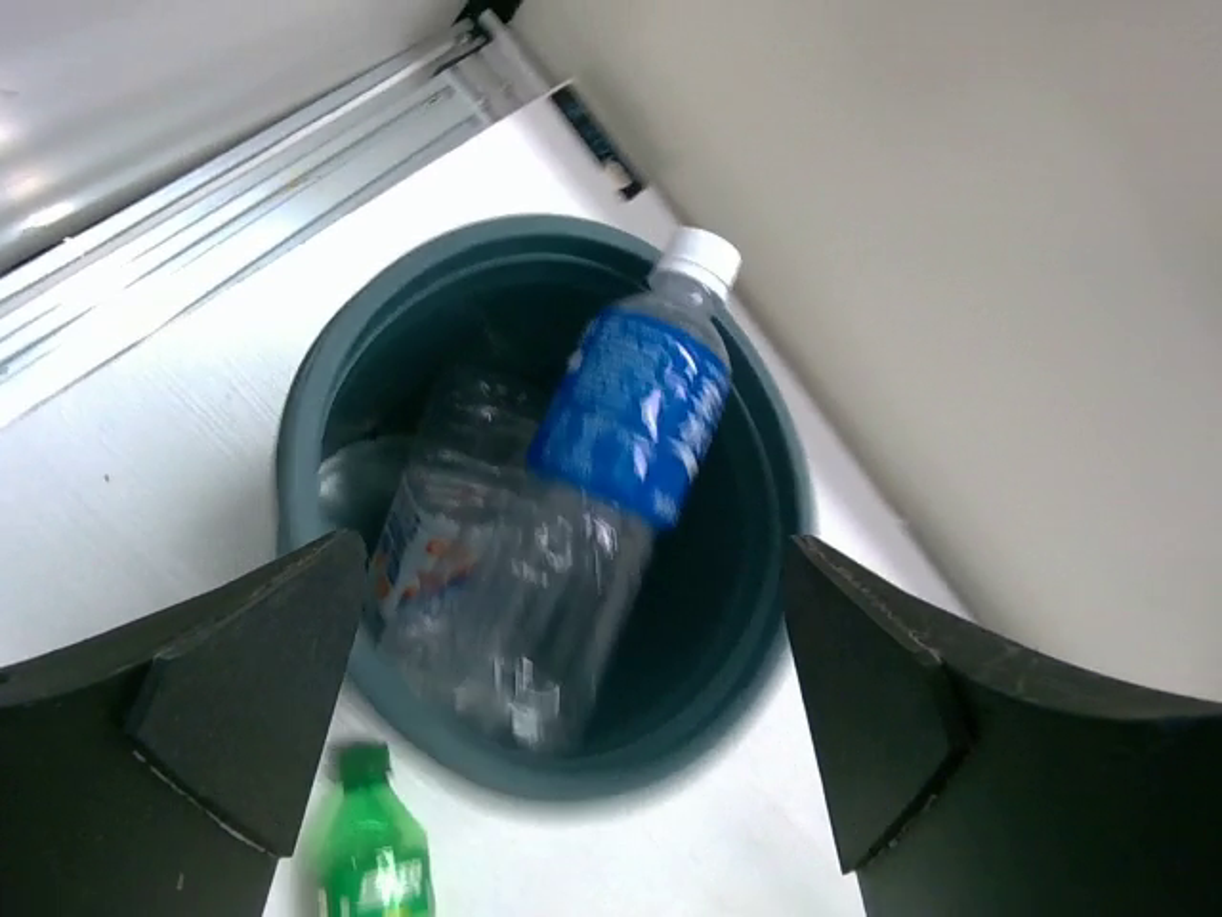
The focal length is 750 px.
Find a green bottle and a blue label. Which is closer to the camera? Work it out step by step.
Green bottle: at (375, 849), depth ≈ 40.8 cm
Blue label: at (631, 425), depth ≈ 28.2 cm
Compare the depths: 28.2 < 40.8
Closer to the camera: blue label
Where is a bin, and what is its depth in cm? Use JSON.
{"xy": [499, 295], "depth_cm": 32.9}
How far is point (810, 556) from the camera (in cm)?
13.2
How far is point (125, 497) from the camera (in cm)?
42.1
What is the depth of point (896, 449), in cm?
71.9
